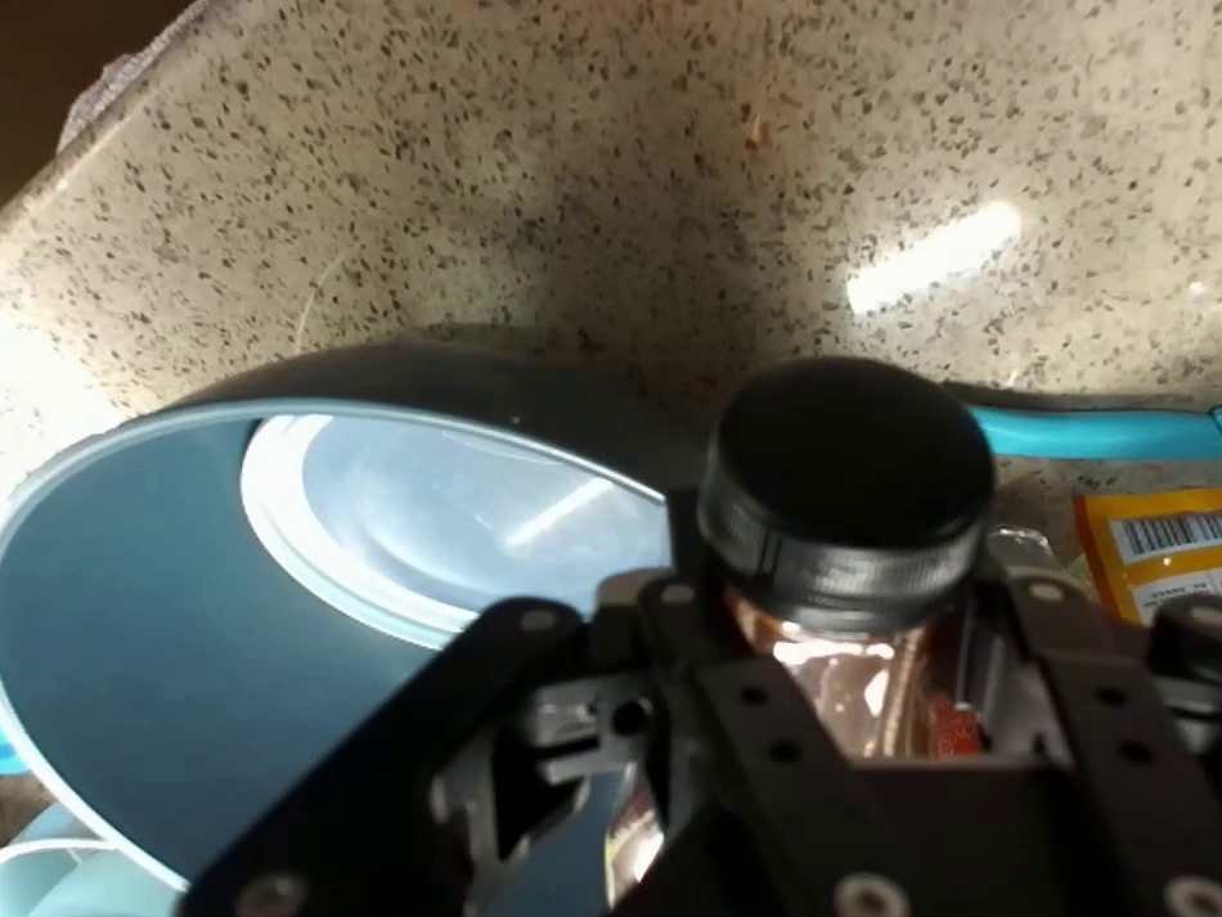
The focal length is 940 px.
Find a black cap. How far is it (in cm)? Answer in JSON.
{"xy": [847, 486], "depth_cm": 12.5}
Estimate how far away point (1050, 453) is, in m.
0.33
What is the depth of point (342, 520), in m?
0.38
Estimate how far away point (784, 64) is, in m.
0.28
